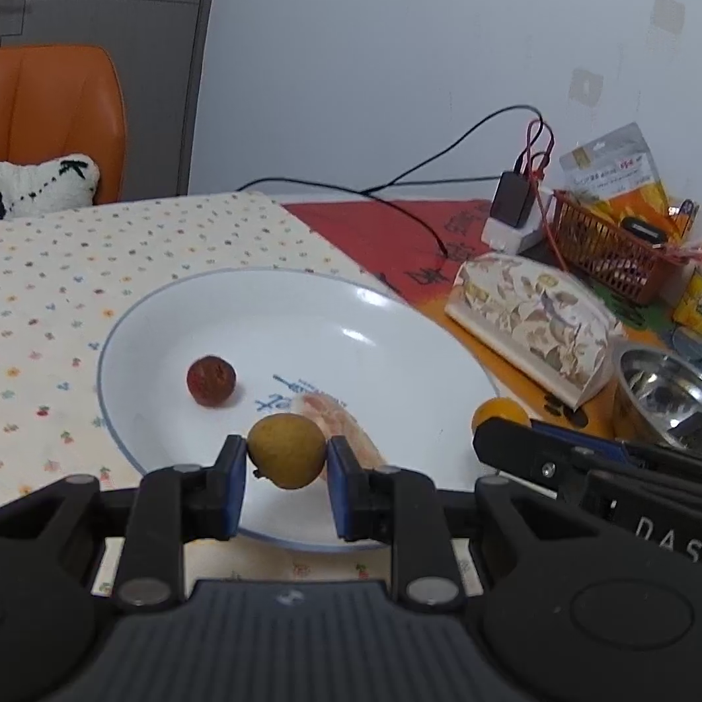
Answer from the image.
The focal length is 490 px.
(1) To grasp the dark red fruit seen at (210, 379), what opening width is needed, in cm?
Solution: Approx. 2.7 cm.
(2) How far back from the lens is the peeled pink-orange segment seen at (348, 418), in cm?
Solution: Approx. 24.2 cm.
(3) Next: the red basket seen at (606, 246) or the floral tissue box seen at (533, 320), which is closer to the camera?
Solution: The floral tissue box.
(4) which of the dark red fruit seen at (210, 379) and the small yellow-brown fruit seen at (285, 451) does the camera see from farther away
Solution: The dark red fruit.
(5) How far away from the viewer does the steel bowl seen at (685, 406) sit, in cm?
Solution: Approx. 29.9 cm.
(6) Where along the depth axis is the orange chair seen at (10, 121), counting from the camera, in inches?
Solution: Approx. 29.2 in.
